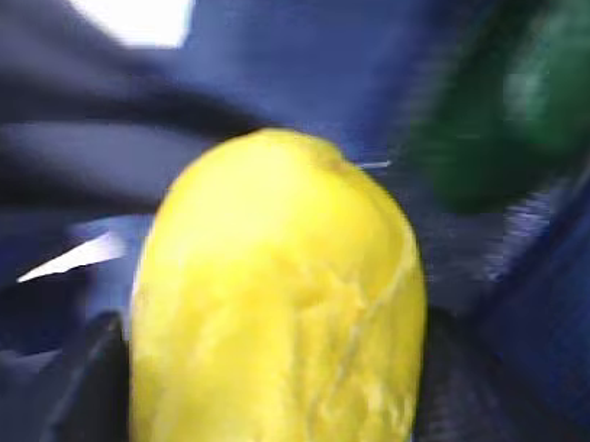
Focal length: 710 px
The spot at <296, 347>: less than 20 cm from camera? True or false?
true
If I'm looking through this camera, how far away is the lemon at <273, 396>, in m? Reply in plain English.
The lemon at <273, 396> appears at a camera distance of 0.095 m.
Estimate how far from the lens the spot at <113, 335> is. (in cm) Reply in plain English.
Along the camera's viewing axis, the spot at <113, 335> is 10.6 cm out.
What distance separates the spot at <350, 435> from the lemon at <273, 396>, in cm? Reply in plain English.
The estimated distance from the lemon at <273, 396> to the spot at <350, 435> is 1.3 cm.
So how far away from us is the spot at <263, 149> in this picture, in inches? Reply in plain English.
In this image, the depth of the spot at <263, 149> is roughly 4.3 in.
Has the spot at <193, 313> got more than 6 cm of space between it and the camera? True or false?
true
